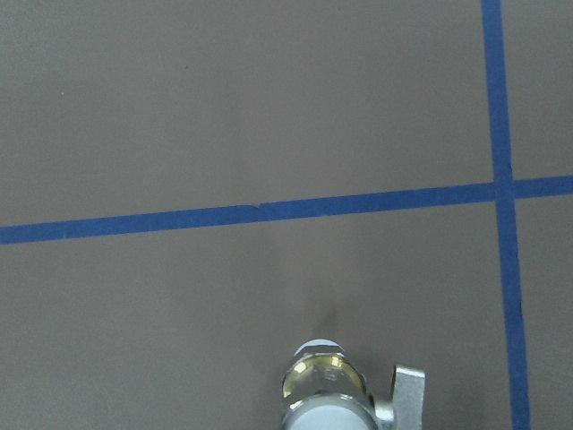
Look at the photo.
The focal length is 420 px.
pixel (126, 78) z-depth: 22.8 cm
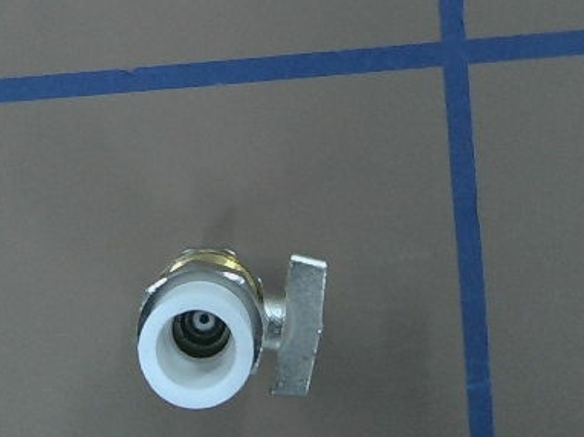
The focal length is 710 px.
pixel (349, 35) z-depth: 28.9 cm
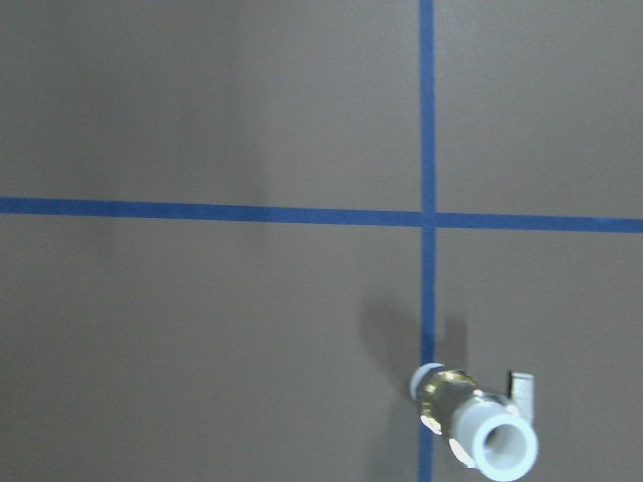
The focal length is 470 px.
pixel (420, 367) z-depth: 31.6 cm
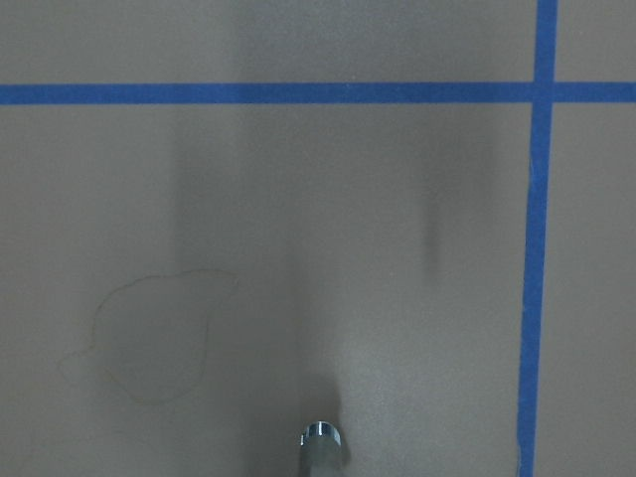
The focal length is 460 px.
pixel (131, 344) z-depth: 24.4 cm
